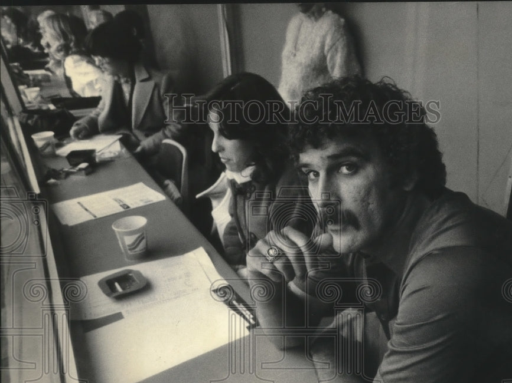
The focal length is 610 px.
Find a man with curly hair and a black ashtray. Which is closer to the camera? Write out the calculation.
Man with curly hair: pixel (401, 292), depth ≈ 104.9 cm
Black ashtray: pixel (122, 283), depth ≈ 118.1 cm
Comparison: 104.9 < 118.1
Closer: man with curly hair
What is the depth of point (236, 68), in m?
1.06
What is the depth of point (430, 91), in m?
1.03
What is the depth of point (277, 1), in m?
1.05
